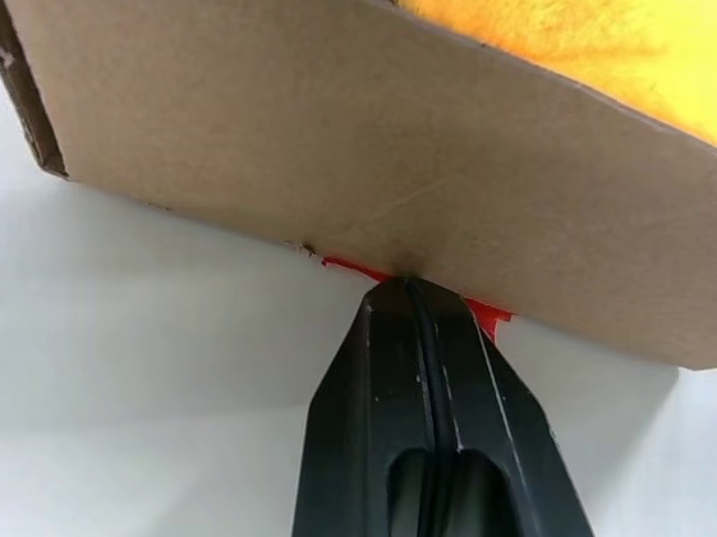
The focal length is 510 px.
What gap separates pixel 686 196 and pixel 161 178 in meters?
0.07

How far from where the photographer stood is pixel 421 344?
6.8cm

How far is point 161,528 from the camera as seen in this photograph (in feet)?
0.28

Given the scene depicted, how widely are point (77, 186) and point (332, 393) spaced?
64mm

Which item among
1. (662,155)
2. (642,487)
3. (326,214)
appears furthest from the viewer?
(642,487)

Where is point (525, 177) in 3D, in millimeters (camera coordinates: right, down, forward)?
(20, -11, 61)

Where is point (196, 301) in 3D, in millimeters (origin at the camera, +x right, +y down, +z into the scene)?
(-30, 6, 95)

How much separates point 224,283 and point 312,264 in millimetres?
17

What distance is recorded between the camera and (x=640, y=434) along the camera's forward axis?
12.6 cm

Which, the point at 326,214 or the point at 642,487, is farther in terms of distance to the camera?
the point at 642,487

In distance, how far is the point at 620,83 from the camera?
0.06 meters

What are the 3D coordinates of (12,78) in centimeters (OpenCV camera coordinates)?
(-4.3, -2.4, 6.3)

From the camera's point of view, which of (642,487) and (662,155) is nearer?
(662,155)

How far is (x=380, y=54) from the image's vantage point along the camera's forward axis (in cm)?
5.0

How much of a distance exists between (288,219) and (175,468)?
0.05 metres

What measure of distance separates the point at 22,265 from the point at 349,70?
7.4cm

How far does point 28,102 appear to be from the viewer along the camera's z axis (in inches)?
2.61

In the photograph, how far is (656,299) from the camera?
0.09 meters

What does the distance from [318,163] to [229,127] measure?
0.038ft

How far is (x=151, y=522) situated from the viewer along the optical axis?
0.09 m

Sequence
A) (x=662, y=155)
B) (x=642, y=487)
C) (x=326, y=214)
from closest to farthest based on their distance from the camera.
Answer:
1. (x=662, y=155)
2. (x=326, y=214)
3. (x=642, y=487)

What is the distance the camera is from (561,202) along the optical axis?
64 mm
